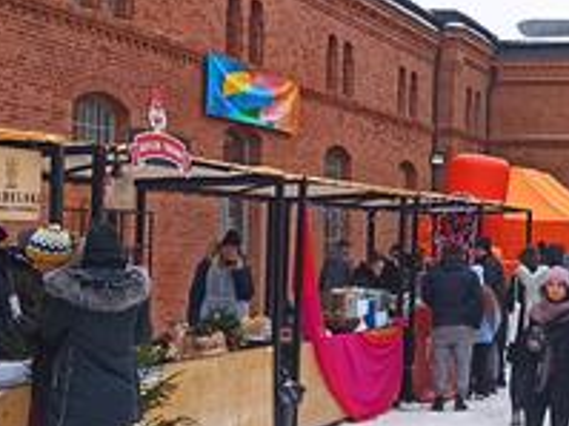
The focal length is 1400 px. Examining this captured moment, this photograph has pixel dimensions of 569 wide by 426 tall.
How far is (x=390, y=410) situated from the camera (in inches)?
573

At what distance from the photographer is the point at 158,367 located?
31.7 ft

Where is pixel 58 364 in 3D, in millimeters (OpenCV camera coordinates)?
(-1134, 774, 7362)

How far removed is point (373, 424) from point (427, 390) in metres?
1.89

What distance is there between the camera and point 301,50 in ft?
86.0

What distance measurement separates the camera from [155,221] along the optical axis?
2100 centimetres

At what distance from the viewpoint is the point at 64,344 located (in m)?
7.38

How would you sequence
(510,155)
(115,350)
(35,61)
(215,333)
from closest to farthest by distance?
1. (115,350)
2. (215,333)
3. (35,61)
4. (510,155)

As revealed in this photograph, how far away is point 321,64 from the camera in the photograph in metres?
27.2

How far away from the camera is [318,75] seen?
27052mm

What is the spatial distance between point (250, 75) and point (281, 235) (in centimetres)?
1178

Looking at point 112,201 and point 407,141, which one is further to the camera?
point 407,141

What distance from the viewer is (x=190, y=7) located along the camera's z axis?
22.0m

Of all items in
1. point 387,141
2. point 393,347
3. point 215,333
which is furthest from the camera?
point 387,141

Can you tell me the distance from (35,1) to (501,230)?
851 centimetres

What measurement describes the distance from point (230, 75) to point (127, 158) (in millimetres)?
12993

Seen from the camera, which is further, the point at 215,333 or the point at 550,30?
the point at 550,30

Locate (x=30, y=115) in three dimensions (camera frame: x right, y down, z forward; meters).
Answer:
(-3.10, -1.20, 17.97)

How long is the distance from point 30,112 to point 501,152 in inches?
890

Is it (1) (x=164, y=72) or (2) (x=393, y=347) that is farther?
(1) (x=164, y=72)

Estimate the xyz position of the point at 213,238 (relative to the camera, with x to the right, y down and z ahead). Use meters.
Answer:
(-1.12, 0.42, 22.86)

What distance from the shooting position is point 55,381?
737 cm

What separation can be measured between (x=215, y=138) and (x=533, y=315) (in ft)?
44.8
